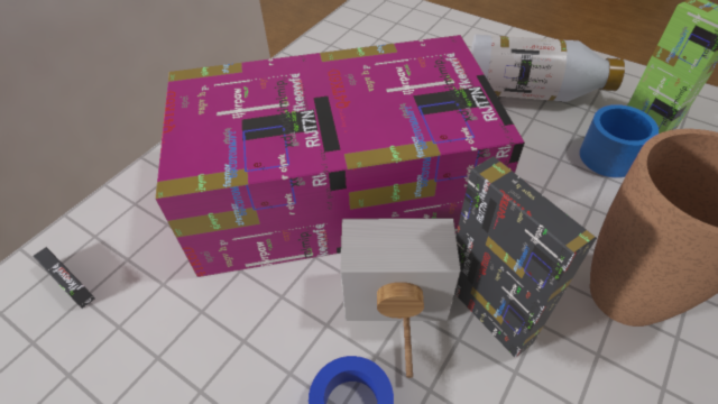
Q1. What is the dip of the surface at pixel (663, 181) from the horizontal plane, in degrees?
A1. approximately 87°

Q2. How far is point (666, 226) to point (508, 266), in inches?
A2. approximately 3.2 inches

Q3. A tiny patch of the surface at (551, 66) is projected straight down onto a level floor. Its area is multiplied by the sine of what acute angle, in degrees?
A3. approximately 40°

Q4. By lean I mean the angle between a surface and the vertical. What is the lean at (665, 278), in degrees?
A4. approximately 3°

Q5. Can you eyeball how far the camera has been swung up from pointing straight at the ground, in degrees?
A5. approximately 40°

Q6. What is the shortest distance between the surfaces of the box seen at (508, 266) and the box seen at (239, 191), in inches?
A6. approximately 1.4 inches

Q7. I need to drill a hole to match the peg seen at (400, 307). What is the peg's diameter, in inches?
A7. approximately 1.1 inches

